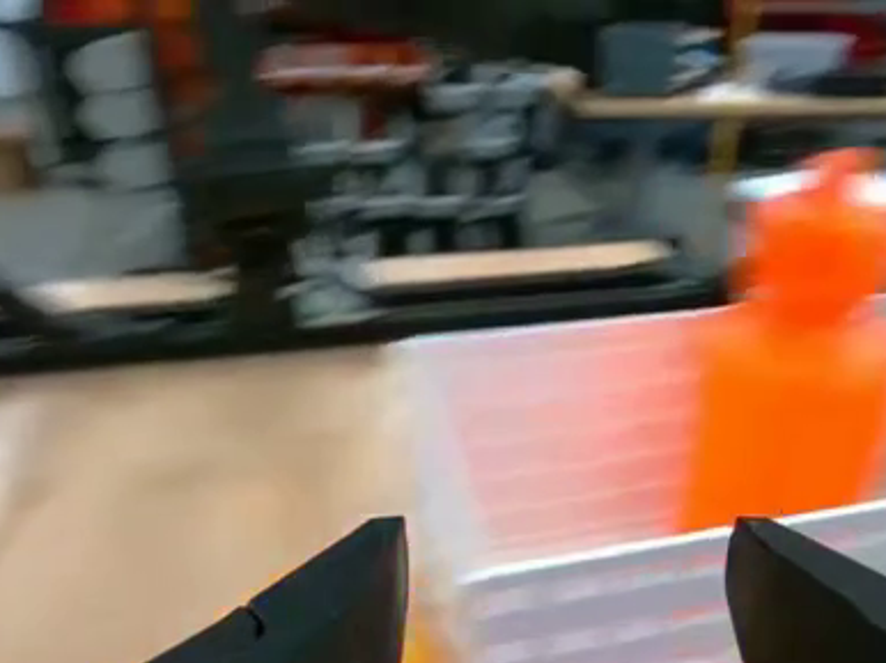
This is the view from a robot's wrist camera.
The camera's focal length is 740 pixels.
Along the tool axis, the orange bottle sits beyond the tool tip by 138 mm.
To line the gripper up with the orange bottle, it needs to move 94 mm to the right.
